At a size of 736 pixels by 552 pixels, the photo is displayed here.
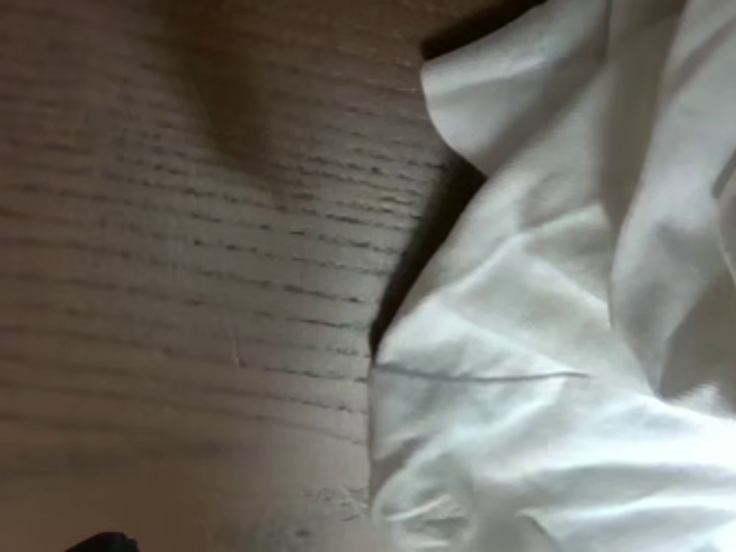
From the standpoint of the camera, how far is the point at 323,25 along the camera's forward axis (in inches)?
5.09

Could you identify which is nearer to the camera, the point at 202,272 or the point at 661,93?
the point at 661,93

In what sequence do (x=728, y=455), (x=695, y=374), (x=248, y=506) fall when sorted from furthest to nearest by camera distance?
(x=248, y=506) → (x=728, y=455) → (x=695, y=374)

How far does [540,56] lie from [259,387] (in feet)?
0.312

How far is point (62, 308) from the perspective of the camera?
0.524 feet

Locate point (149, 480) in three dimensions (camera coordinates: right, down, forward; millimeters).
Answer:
(-53, 50, 184)

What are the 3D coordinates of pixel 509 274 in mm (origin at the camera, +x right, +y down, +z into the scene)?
(26, 0, 130)

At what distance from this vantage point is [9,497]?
0.187 meters

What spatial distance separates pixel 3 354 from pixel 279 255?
6.5 cm

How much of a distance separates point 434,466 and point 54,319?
86mm

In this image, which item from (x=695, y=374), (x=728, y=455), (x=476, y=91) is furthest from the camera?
(x=728, y=455)

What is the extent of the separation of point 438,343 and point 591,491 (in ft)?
0.179

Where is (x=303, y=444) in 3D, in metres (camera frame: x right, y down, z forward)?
(-0.015, 0.041, 0.177)

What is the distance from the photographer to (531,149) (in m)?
0.121

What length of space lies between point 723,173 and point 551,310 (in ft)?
0.134

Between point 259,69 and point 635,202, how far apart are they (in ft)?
0.230

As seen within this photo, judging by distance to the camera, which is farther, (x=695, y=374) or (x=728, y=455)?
(x=728, y=455)

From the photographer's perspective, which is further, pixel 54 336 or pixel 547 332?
pixel 54 336

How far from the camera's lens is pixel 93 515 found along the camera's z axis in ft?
0.623

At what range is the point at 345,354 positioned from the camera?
163 mm

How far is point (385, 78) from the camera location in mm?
133

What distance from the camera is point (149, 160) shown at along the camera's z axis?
0.468 feet

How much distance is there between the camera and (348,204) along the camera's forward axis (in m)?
0.145
